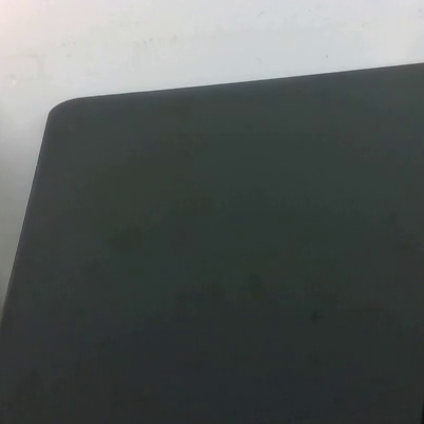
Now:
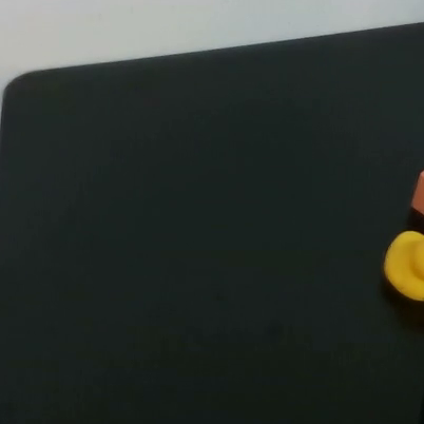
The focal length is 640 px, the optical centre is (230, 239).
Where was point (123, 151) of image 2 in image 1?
[163, 158]
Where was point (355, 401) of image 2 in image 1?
[407, 379]
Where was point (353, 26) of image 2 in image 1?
[391, 61]
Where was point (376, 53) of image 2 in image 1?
[414, 82]
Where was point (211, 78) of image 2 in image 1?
[251, 102]
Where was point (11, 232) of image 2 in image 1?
[47, 223]
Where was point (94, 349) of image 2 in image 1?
[125, 324]
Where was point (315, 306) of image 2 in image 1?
[360, 291]
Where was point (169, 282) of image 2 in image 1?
[205, 267]
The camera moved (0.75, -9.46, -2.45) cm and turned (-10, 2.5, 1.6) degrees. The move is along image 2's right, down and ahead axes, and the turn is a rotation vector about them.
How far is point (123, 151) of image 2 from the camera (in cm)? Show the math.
Same point in image 1: (163, 158)
Lens distortion: small
Corrected for the turn = (163, 158) rotated by (10, -2.5, -1.6) degrees = (127, 42)
Shift in y = 42 - 151 = -109 px
Pixels from centre = 42 - 239 = -197 px
Depth = (focal length * move down - pixels from centre * move ahead) / shift = (640 * (-9.46) - (-197) * (-2.45)) / (-109) = (-6054.4 - 482.65) / (-109) = -6537.05 / (-109) = 60.0 cm
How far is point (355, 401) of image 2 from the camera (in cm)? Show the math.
Same point in image 1: (407, 379)
Lens distortion: small
Corrected for the turn = (407, 379) rotated by (10, -2.5, -1.6) degrees = (376, 260)
Shift in y = 260 - 401 = -141 px
Pixels from centre = 260 - 239 = 21 px
Depth = (focal length * move down - pixels from centre * move ahead) / shift = (640 * (-9.46) - 21 * (-2.45)) / (-141) = (-6054.4 - (-51.45)) / (-141) = -6002.95 / (-141) = 42.6 cm
